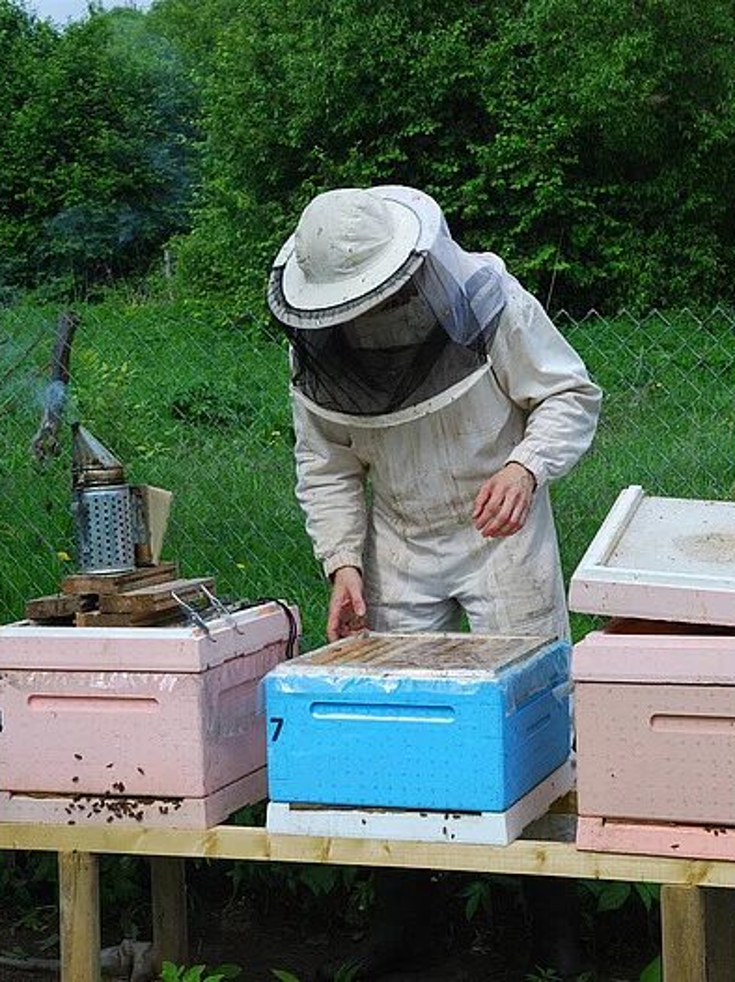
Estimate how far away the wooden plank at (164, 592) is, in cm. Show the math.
Edge pixels: (100, 609), (214, 586)
Real span ≈ 22.3 cm
Span in the image = √((214 − 100)² + (609 − 586)²) = 116 px
Focal length ≈ 1660 px
Distance from the camera = focal length × real span / span in the image = 1660 × 22.3 / 116 = 319.1 cm
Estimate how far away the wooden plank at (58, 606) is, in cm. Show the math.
Edge pixels: (25, 610), (84, 604)
Real span ≈ 11.6 cm
Span in the image = √((84 − 25)² + (610 − 604)²) = 59 px
Distance from the camera = focal length × real span / span in the image = 1660 × 11.6 / 59 = 326.4 cm
